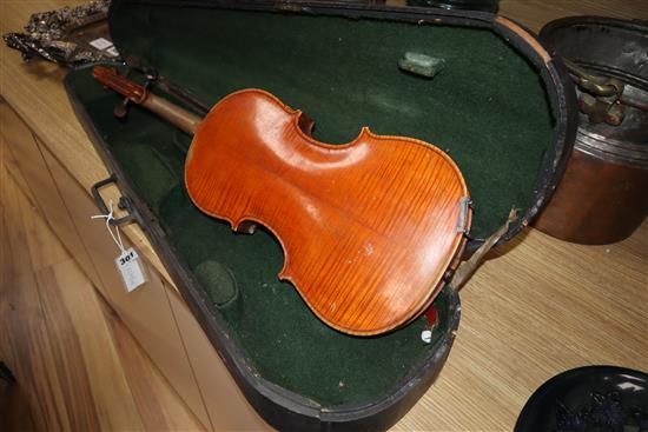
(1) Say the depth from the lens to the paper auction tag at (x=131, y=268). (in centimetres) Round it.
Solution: 60 cm, roughly.
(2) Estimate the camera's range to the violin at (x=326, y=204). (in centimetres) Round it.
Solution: Its depth is about 47 cm.
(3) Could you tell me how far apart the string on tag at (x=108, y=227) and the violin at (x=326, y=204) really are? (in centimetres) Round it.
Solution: Close to 26 cm.
